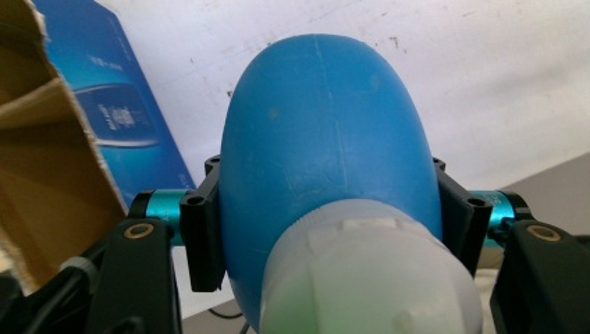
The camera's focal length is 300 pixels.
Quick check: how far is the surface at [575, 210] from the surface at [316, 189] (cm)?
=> Looks like 54 centimeters.
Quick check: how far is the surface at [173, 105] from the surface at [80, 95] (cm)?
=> Looks like 16 centimeters.
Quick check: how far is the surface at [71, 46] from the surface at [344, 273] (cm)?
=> Looks like 27 centimeters.
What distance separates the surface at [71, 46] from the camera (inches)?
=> About 9 inches from the camera.
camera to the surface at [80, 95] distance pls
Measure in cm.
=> 21 centimeters from the camera.
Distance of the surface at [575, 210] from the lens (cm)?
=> Roughly 43 centimeters from the viewpoint.
